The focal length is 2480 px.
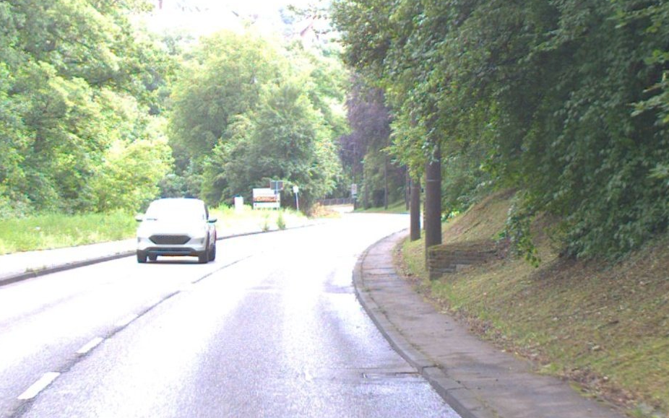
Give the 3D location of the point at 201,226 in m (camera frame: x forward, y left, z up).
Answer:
(64.28, 3.46, -0.44)

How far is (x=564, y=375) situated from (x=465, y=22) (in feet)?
37.9

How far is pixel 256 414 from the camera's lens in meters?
18.1

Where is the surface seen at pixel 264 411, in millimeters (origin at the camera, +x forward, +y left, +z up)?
(18523, 528, -1509)

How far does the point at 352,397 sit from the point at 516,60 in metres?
11.3

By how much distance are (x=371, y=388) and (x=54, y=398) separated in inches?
120

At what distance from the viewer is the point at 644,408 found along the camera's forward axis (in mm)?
17467

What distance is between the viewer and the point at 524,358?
23.3 m

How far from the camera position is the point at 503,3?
30540mm

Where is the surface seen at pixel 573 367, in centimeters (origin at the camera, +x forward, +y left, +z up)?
(2180, -209, -138)

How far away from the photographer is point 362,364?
2400 centimetres

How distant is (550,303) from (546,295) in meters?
1.56

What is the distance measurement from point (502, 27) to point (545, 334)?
14.4ft

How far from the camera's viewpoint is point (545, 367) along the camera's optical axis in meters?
22.2

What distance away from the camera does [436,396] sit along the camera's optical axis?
65.0 feet

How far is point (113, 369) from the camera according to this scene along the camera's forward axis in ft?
75.4

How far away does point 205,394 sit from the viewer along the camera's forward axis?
2002cm
